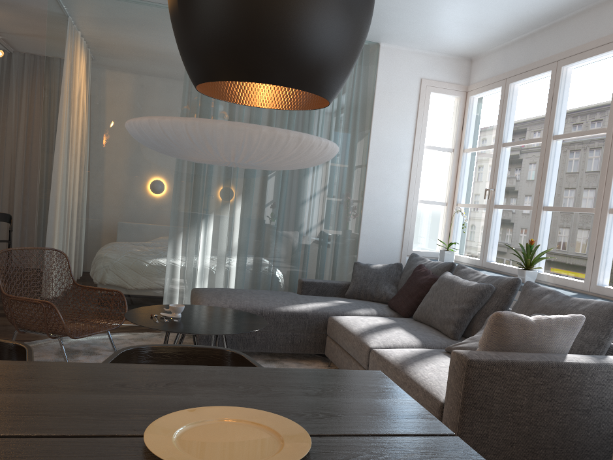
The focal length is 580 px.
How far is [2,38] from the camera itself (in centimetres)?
695

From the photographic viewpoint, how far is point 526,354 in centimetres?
249

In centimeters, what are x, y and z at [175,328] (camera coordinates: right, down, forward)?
(-72, 54, 315)

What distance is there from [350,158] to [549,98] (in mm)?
1822

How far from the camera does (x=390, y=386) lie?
5.71ft

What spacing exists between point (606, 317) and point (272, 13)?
2.51 metres

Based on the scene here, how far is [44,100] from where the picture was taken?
4.90m

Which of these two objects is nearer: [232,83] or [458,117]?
[232,83]

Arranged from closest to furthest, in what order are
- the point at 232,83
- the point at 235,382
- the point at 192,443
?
the point at 192,443 → the point at 232,83 → the point at 235,382

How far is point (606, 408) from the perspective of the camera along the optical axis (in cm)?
250

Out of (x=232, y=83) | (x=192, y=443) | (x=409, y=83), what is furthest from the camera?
(x=409, y=83)

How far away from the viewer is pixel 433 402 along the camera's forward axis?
8.39 feet

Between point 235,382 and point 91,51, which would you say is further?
point 91,51

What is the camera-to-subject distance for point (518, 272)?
13.9 feet

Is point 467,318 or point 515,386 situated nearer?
point 515,386

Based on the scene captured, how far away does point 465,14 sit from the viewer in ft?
14.9

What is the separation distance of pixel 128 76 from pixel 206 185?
1.11 metres

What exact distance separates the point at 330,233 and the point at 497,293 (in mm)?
2081

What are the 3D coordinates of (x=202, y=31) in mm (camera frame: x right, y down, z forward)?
(-185, -351, 1056)

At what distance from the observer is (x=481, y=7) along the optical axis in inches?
172

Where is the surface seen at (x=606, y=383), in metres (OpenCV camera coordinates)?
(1.33, 0.68, 2.49)

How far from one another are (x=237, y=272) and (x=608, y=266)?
32020 millimetres

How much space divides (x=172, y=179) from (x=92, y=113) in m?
0.84
